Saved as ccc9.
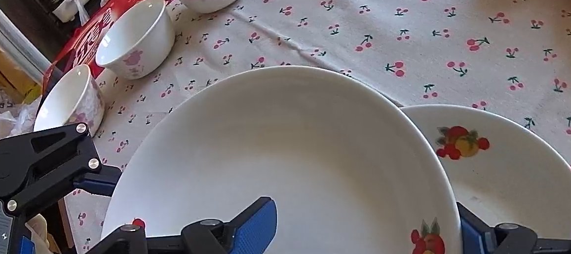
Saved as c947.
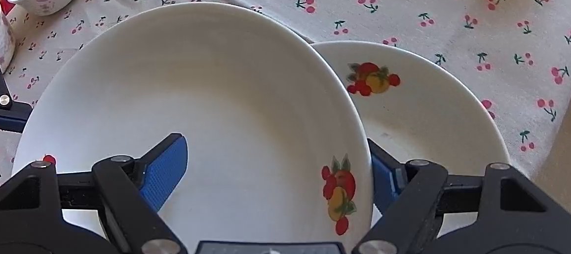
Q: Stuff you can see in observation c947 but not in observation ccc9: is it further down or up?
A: down
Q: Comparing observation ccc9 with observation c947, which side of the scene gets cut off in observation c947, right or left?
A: left
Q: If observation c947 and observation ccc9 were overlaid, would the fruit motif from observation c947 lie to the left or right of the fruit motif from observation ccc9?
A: left
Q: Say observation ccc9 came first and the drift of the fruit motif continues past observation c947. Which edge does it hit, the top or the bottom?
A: the top
